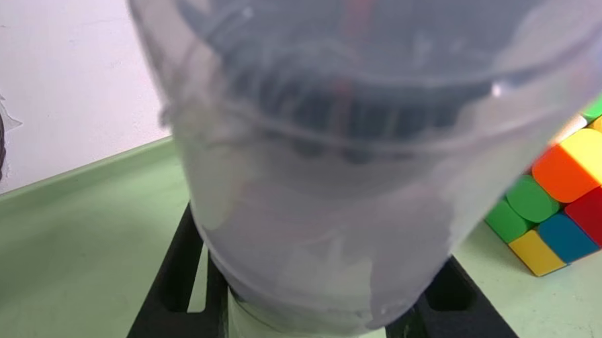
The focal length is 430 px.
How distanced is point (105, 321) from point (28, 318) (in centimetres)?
2.9

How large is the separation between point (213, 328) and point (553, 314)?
0.531 ft

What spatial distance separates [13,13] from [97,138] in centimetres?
10.1

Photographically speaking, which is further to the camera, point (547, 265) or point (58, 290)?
point (547, 265)

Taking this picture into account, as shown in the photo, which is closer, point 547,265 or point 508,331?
point 508,331

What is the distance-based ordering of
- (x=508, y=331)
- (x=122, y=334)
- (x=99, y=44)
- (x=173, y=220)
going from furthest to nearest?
(x=99, y=44), (x=173, y=220), (x=122, y=334), (x=508, y=331)

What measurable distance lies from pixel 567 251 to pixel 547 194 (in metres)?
0.02

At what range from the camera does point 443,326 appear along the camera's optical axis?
87mm

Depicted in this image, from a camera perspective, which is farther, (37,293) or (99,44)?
(99,44)

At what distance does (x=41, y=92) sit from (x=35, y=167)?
44 millimetres

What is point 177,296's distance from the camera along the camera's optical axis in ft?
0.30

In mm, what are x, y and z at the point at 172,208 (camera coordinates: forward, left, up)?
(182, 56, -17)

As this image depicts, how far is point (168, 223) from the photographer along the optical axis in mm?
178

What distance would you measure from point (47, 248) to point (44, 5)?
0.15 m

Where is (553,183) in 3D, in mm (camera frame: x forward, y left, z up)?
(165, -91, -6)

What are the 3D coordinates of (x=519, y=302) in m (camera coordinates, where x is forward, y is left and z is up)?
(0.186, -0.091, -0.056)

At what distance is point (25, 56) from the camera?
215mm

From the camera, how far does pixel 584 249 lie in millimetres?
167

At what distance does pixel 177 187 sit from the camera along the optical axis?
0.613 feet

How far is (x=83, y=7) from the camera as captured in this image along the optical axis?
0.24 meters

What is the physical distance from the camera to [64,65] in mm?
216

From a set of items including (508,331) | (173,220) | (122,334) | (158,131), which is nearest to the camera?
(508,331)

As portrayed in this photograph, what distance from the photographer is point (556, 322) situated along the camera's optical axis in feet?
0.60
